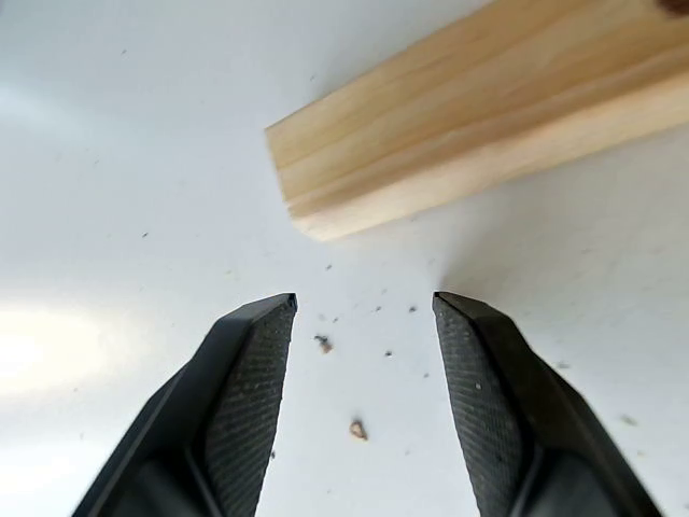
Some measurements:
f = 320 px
**Question:** Find the depth of pixel (x=325, y=70). (Unit: mm) Just the number.
**Answer:** 111

**Question:** Find the depth of pixel (x=357, y=294). (Unit: mm) Just the number.
**Answer:** 104

**Question:** Find the depth of pixel (x=521, y=294). (Unit: mm) Just the number.
**Answer:** 86

**Question:** Find the depth of pixel (x=457, y=391). (Unit: mm) Just the number.
**Answer:** 82

**Question:** Find the depth of pixel (x=324, y=157). (Unit: mm) Just the number.
**Answer:** 107

**Question:** Find the depth of pixel (x=540, y=49). (Unit: mm) Just the number.
**Answer:** 76

**Question:** Determine whether pixel (x=506, y=86) is positioned at a distance of less than 100 mm from the camera. Reply YES or NO.
**Answer:** YES

